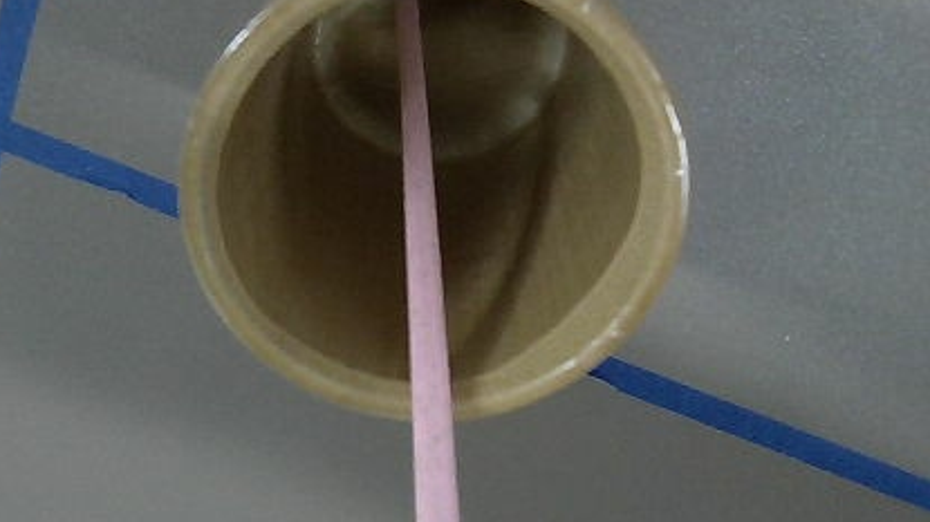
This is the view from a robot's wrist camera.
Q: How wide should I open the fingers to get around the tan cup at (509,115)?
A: Approximately 8.2 cm.
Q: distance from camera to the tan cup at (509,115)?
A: Approximately 27.9 cm.
